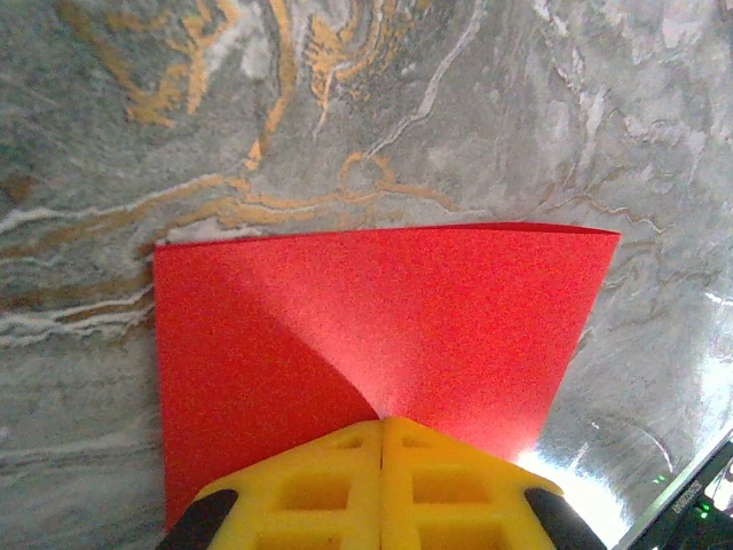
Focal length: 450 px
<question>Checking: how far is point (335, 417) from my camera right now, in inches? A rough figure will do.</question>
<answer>About 3 inches.</answer>
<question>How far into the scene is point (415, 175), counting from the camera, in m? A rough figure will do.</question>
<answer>About 0.07 metres.</answer>
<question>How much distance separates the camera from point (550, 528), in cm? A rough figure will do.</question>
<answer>About 5 centimetres.</answer>
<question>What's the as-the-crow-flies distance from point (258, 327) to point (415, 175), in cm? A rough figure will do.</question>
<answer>About 3 centimetres.</answer>
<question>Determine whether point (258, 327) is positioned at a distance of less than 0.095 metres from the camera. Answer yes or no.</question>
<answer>Yes.</answer>
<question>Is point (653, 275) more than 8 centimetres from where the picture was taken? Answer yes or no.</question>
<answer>Yes.</answer>
